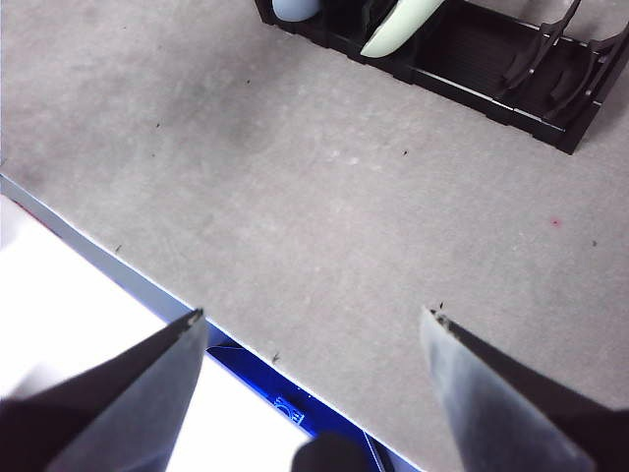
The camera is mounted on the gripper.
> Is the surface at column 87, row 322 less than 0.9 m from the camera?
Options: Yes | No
Yes
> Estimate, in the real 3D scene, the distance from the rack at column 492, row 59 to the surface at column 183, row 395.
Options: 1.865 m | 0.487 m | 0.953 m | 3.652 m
0.487 m
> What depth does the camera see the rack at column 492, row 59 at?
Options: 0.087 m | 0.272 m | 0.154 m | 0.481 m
0.481 m
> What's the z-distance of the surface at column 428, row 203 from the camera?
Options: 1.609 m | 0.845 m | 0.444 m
0.444 m
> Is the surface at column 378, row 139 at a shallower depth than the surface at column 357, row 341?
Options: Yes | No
No
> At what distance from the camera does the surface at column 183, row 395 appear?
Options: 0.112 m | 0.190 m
0.112 m
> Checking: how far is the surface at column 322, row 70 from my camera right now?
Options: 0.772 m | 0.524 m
0.524 m
